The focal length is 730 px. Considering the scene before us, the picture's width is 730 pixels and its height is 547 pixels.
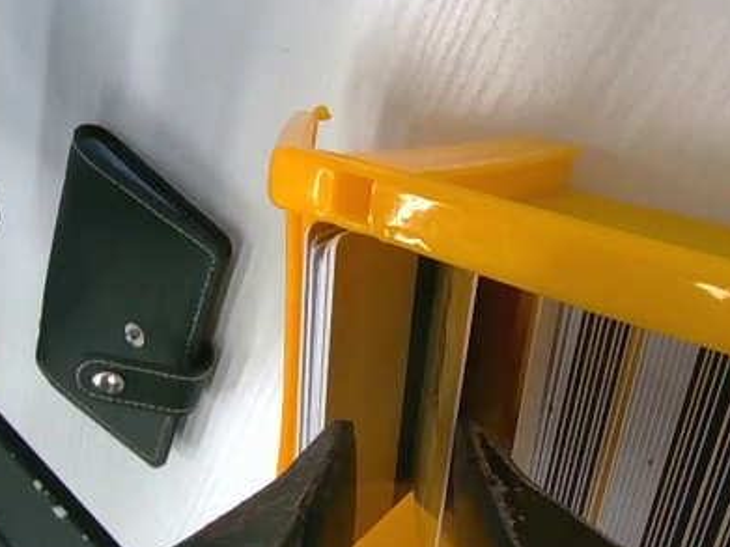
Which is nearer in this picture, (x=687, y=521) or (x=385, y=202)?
(x=385, y=202)

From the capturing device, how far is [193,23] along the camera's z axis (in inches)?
9.12

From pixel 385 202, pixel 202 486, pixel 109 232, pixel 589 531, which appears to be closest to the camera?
pixel 589 531

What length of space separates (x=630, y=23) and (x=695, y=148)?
30 millimetres

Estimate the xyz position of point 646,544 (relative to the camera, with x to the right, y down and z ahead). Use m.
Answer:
(0.067, 0.064, 0.165)

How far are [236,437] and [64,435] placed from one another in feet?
0.391

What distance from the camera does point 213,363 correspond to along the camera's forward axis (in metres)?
0.257

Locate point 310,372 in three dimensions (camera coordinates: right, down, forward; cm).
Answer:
(-1.0, 1.9, 13.8)

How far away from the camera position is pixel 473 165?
0.434ft

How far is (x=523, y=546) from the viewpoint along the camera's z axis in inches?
3.20

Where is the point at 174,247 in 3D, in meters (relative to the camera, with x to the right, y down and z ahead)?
(-0.060, -0.008, 0.241)

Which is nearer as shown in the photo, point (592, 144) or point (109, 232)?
point (592, 144)

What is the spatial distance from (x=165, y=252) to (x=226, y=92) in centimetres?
5.5

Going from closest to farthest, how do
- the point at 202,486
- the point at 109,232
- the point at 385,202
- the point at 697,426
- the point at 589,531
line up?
the point at 589,531, the point at 385,202, the point at 697,426, the point at 109,232, the point at 202,486

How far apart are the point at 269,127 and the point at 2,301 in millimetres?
190

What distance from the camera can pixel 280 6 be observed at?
0.210 metres

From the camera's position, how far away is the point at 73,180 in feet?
0.862

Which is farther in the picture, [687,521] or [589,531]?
[687,521]

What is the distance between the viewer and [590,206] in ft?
0.518

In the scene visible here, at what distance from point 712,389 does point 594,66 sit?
0.246 ft

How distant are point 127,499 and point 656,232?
26.2 centimetres

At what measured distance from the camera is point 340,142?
208 millimetres

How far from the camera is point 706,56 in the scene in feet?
0.481
